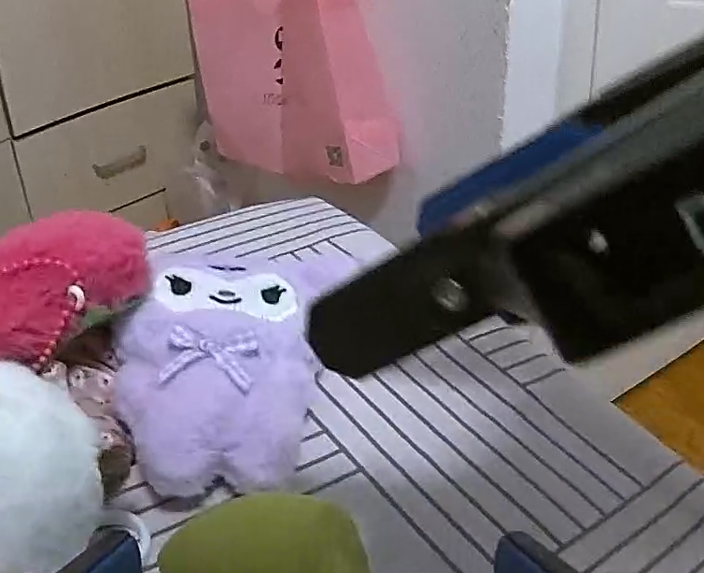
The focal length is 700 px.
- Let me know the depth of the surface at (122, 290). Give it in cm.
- 21.2 cm.
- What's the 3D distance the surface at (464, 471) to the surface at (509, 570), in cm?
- 8.9 cm.
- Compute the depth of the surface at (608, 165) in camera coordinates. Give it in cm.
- 7.3 cm.
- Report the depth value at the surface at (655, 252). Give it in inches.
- 2.8 in.
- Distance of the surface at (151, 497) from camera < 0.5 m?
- Yes.
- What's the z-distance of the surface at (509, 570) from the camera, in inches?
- 5.0 in.
